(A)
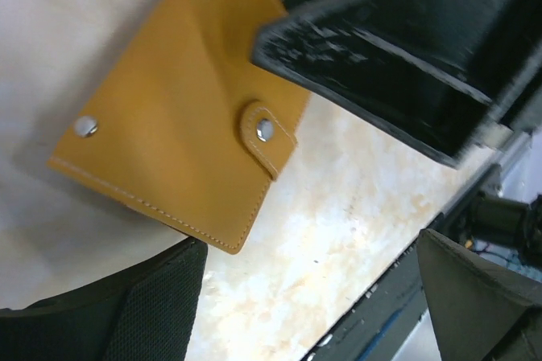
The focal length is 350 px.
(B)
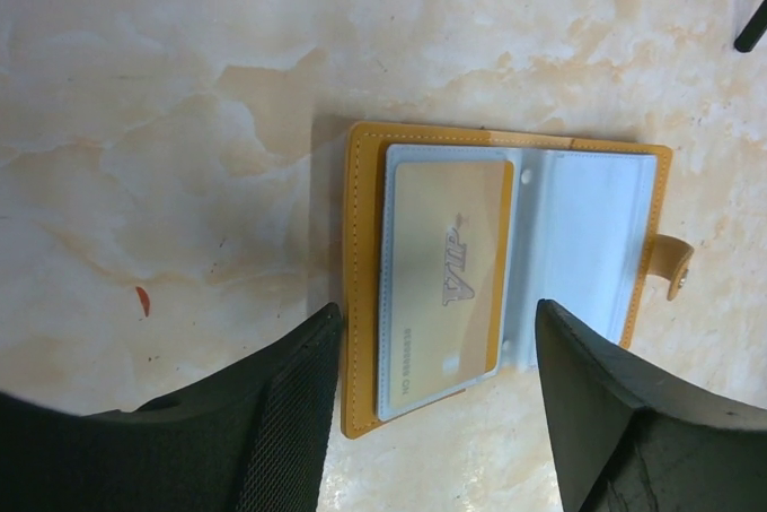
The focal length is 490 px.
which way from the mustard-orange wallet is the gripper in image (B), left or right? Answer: left
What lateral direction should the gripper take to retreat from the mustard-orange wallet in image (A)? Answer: right
